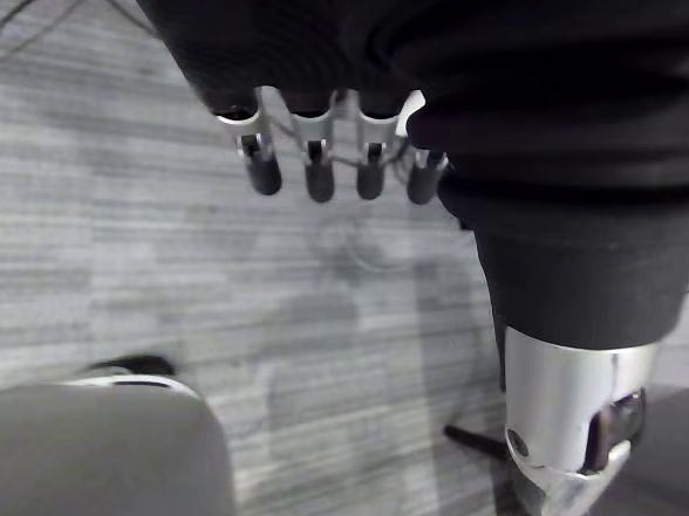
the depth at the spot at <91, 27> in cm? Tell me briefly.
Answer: 57.7 centimetres.
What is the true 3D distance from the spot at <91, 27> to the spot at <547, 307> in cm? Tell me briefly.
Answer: My estimate is 77.0 centimetres.
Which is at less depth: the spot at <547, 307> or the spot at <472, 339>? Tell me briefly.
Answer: Pretty sure it's the spot at <547, 307>.
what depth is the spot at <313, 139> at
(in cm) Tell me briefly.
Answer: Its depth is about 16.1 centimetres.
